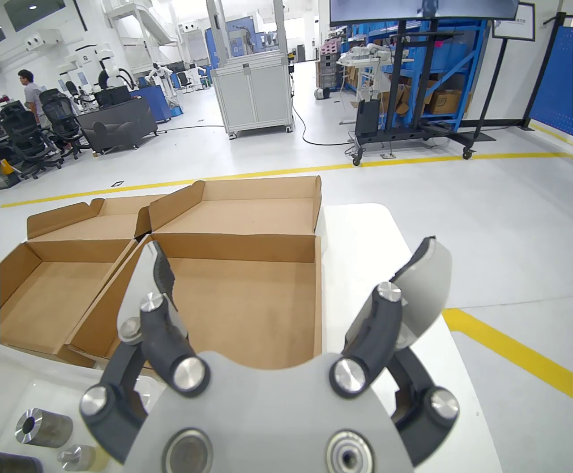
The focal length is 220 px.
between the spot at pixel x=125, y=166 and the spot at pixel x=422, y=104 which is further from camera The spot at pixel x=125, y=166.
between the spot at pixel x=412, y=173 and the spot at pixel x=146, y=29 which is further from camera The spot at pixel x=146, y=29.
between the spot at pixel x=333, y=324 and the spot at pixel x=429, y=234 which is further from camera The spot at pixel x=429, y=234.
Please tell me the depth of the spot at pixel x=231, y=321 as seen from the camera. 32 cm.
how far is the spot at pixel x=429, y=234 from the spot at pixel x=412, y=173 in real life 58 cm.
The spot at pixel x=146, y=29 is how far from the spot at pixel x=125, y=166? 358 cm.
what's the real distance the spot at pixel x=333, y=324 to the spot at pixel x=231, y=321 15 cm.
